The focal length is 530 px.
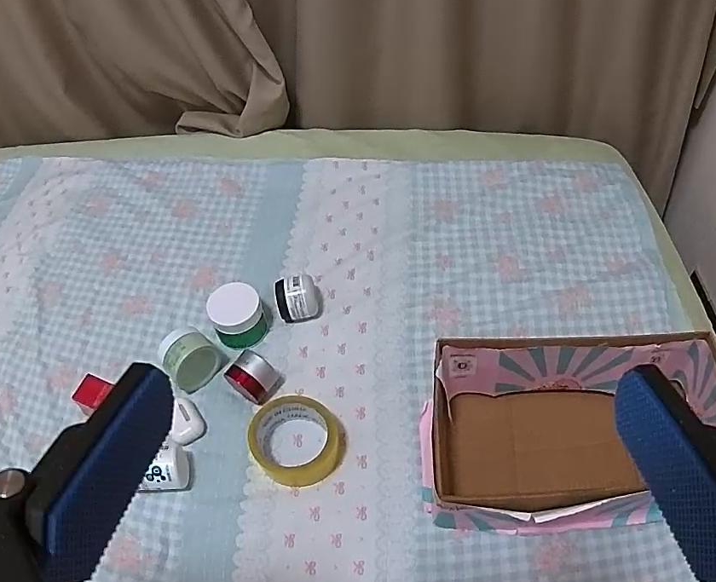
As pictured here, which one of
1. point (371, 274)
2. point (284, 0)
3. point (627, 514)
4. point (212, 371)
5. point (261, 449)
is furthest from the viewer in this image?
point (284, 0)

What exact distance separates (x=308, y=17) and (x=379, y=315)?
21.45 inches

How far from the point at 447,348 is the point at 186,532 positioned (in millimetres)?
350

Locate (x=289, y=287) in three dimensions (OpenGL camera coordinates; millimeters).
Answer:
(-89, 4, -673)

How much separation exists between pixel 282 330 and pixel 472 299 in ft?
0.836

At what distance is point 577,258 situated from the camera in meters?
0.719

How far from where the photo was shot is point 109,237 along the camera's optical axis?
79.9cm

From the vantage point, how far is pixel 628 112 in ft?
3.024

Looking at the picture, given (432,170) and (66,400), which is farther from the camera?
(432,170)

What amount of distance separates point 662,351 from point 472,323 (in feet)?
0.809

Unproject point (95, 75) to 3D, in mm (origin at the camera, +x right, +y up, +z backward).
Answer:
(-550, 422, -913)

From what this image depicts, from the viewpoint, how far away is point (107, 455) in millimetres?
87

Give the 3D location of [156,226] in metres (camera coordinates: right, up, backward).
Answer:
(-0.333, 0.099, -0.813)

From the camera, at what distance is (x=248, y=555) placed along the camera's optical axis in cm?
49.2

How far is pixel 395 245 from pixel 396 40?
410 mm

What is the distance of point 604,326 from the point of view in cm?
63.8

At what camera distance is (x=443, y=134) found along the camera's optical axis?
96.2 centimetres

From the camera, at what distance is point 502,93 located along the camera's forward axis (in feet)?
3.176

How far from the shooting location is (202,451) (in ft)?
1.876

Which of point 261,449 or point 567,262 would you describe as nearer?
point 261,449

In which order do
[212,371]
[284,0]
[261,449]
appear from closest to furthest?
[261,449] < [212,371] < [284,0]

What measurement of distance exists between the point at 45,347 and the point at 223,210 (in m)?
0.363

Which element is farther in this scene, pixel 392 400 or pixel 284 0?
pixel 284 0
